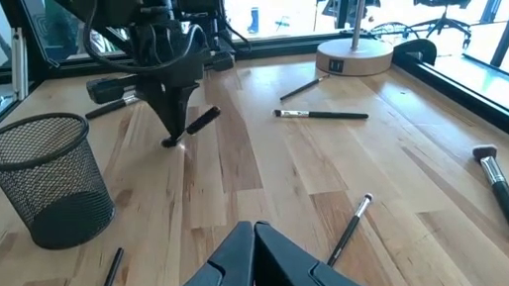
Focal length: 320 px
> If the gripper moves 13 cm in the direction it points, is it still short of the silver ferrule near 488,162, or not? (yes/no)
Yes
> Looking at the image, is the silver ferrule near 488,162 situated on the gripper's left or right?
Right
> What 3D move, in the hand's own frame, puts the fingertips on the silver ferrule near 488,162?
Right by 26.7 cm, then down by 4.8 cm, then forward by 22.8 cm
